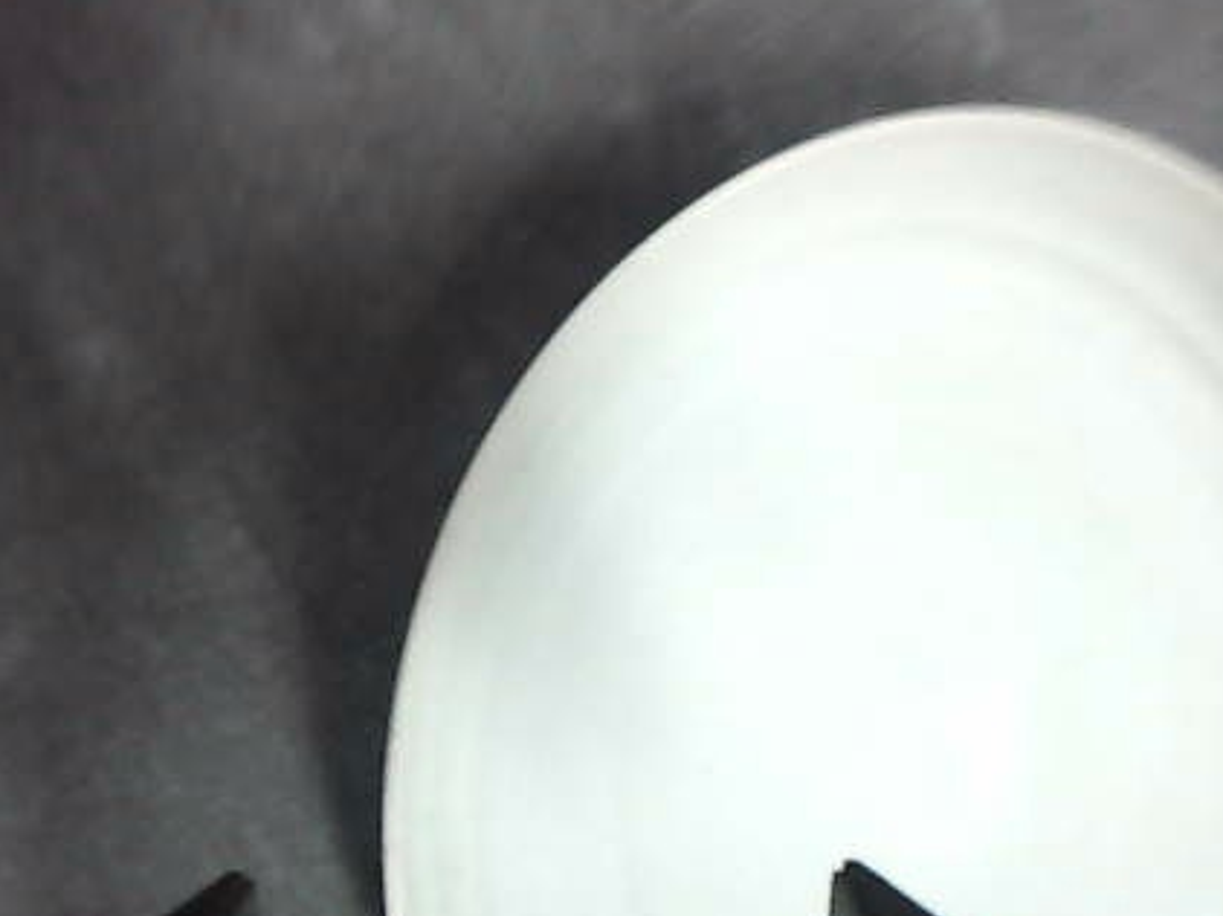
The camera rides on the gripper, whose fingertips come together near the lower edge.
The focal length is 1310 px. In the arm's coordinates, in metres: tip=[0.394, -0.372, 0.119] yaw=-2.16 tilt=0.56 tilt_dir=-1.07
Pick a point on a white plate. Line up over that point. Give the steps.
White plate: pixel (963, 523)
Going straight down, the gripper lands at: (427, 862)
Gap right in the picture ≈ 0.096 m
Gap up in the picture ≈ 0.056 m
Picture right, in the arm's axes = (cos(yaw), sin(yaw)) = (cos(-2.16), sin(-2.16)) = (-0.556, -0.831)
Picture up, in the arm's axes = (-sin(yaw), cos(yaw)) = (0.831, -0.556)
Move = gap right * picture right + gap up * picture up = 0.096 * (-0.556, -0.831) + 0.056 * (0.831, -0.556) = (-0.007, -0.111) m
Goal = tip + move = (0.394, -0.372) + (-0.007, -0.111) = (0.387, -0.483) m
Distance to move = sqrt((-0.007)^2 + (-0.111)^2) = 0.111 m
Lined up before the move (within 0.02 m)? 0.111 >= 0.02, so no
